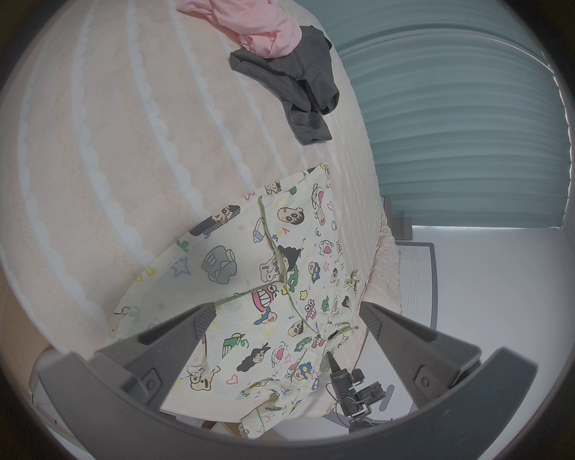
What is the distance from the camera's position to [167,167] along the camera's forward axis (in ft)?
0.420

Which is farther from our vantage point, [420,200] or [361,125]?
[420,200]

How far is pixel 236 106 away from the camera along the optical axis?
0.598ft

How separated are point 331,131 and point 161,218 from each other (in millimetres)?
485

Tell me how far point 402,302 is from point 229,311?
1161 mm

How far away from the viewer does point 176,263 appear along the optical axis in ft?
0.450

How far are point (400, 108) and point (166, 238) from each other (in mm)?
1567

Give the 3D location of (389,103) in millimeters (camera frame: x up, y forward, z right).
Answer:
(1000, 865, 812)

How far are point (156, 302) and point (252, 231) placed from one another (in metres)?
0.144

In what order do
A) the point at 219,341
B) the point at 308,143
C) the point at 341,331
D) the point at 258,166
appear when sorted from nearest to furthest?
the point at 219,341 < the point at 258,166 < the point at 308,143 < the point at 341,331

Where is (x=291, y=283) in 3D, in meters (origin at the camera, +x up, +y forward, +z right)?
(-0.094, 0.264, 0.008)

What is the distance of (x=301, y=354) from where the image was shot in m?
0.302

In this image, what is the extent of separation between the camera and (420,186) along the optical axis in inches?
44.93

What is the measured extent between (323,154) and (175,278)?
15.58 inches

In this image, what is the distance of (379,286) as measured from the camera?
0.702 meters

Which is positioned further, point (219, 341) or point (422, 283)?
point (422, 283)

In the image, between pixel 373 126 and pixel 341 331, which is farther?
pixel 373 126

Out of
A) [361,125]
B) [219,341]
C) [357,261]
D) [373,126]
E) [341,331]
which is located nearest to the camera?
[219,341]

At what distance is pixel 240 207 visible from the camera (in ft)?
0.641

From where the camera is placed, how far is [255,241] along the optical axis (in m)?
0.214

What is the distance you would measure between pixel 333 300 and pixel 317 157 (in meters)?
0.384

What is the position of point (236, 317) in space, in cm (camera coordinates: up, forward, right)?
(-11.6, 18.3, -6.7)

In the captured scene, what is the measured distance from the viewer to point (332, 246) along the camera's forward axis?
0.376m
